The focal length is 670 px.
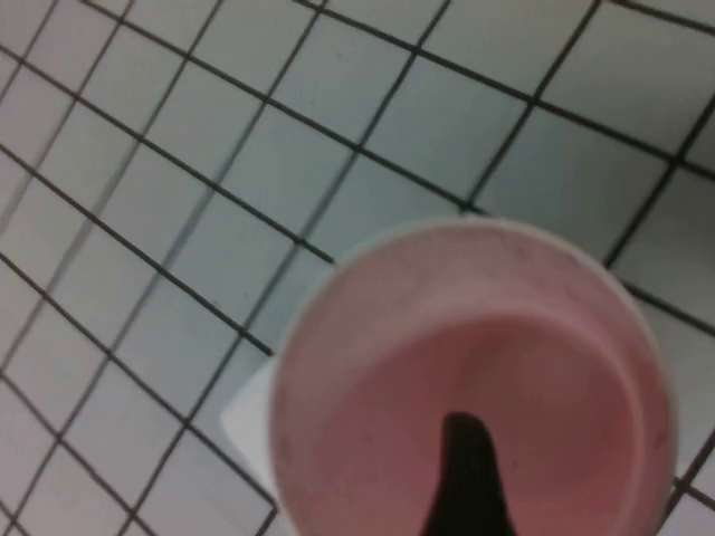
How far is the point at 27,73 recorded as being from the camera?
33.5 cm

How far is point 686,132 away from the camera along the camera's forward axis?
0.700 ft

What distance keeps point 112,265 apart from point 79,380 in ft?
0.17

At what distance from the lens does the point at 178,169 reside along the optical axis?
289mm

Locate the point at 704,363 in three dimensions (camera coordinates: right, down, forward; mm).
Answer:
(103, 26, 198)

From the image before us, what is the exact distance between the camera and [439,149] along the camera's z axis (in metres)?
0.24

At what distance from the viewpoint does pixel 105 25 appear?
32.0 cm

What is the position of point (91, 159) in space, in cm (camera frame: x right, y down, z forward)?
(-11.7, -5.3, 30.8)

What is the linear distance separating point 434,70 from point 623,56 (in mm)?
65

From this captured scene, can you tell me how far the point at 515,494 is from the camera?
0.20 metres

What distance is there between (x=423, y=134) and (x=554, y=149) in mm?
47

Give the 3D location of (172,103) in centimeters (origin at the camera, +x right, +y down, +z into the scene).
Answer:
(-7.7, -7.6, 29.7)

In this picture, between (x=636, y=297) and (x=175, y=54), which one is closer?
(x=636, y=297)

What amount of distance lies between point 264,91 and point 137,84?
0.218ft

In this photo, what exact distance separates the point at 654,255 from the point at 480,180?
61mm

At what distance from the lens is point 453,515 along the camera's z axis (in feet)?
0.27

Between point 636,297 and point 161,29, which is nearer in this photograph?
point 636,297

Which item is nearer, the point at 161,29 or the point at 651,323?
the point at 651,323

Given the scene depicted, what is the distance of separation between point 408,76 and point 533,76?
4.6 cm

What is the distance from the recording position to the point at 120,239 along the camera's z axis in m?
0.29

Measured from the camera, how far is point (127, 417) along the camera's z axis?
0.901 feet
